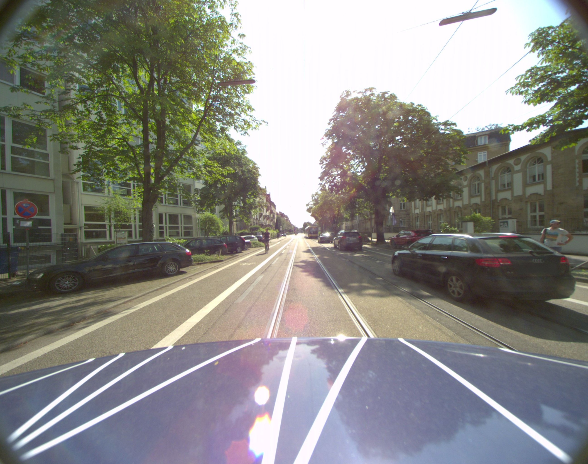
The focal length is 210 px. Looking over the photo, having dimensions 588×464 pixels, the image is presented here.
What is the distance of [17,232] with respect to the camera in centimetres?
1068

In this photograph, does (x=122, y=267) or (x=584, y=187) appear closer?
(x=122, y=267)

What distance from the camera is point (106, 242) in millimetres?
16783

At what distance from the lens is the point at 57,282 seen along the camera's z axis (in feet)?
20.2

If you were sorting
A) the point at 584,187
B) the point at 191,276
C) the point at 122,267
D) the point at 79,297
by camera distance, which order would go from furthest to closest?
the point at 584,187 > the point at 191,276 > the point at 122,267 > the point at 79,297

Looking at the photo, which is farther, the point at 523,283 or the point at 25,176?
the point at 25,176

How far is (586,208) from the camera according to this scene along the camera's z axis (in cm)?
1578

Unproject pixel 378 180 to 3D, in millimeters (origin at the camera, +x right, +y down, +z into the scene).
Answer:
(9004, -5799, 22380)

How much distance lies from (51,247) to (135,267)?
29.3ft

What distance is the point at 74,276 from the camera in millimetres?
6340

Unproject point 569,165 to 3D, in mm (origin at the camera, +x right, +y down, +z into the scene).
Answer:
(19363, -4876, 14547)

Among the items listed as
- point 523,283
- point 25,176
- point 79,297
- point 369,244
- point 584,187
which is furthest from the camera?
point 369,244

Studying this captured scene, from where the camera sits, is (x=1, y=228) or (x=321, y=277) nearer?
(x=321, y=277)

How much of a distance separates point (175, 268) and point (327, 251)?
40.0 feet

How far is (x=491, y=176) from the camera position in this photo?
20.3m

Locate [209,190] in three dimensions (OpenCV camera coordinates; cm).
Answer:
(-838, -422, 2008)

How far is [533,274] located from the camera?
329 cm

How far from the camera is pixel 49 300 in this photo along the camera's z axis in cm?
624

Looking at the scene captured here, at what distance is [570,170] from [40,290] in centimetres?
2869

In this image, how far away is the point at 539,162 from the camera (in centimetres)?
1644

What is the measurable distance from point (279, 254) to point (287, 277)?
8420 mm

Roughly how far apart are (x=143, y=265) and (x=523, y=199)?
27.1 metres

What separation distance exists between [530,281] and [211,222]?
2961 cm
